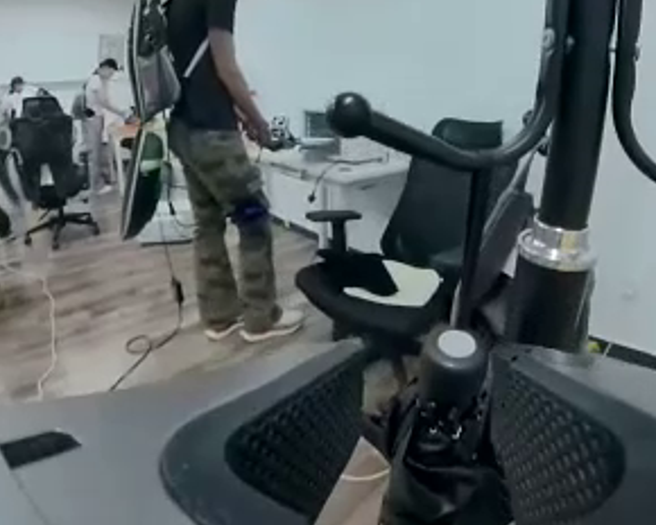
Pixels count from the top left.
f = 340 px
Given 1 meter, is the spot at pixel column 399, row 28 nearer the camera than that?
no
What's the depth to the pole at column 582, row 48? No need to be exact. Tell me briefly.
The camera is 0.1 meters from the pole at column 582, row 48.
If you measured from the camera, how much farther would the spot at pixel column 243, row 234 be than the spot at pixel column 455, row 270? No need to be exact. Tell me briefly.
Just about 0.5 meters.
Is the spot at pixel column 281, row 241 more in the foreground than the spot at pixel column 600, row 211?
no
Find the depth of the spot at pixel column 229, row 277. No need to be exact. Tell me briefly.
It's about 1.6 meters away.
